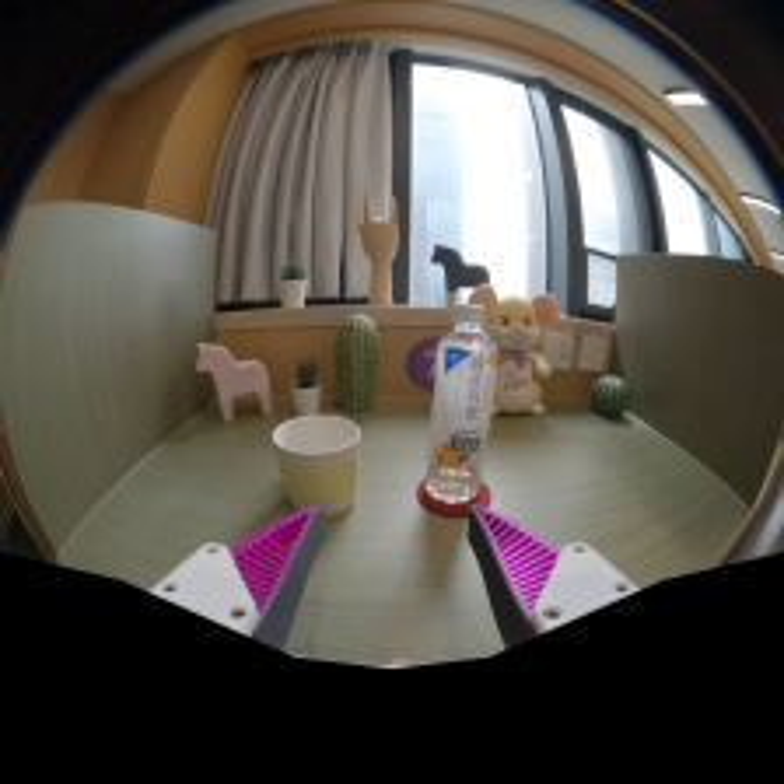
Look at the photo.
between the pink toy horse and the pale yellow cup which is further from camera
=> The pink toy horse is further away.
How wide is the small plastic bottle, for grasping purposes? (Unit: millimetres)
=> I'd estimate 52 mm.
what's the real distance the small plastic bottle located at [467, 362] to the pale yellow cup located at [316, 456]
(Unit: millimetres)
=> 164 mm or so.
